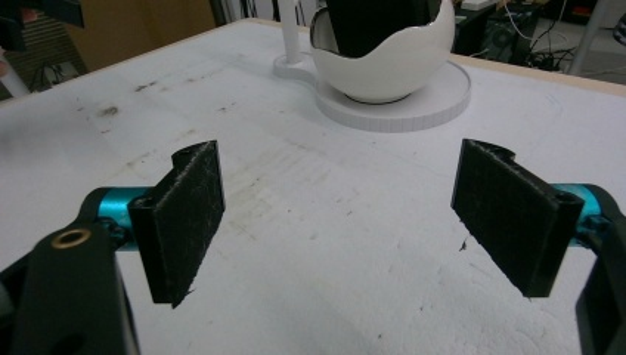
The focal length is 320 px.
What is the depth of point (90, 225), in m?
0.071
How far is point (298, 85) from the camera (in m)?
0.397
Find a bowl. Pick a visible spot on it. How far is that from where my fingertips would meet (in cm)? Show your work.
Where the fingertips would meet: at (337, 201), depth: about 11.2 cm
Bowl: at (377, 77), depth: about 27.4 cm
Ahead = object depth - fingertip depth = 27.4 - 11.2 = 16.2 cm
Right of the fingertips: about 4.7 cm
Down from the fingertips: about -9.4 cm
Distance = sqrt(ahead^2 + right^2 + down^2) = sqrt(16.2^2 + 4.7^2 + (-9.4)^2) = 19.3 cm
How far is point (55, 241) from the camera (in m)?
0.066
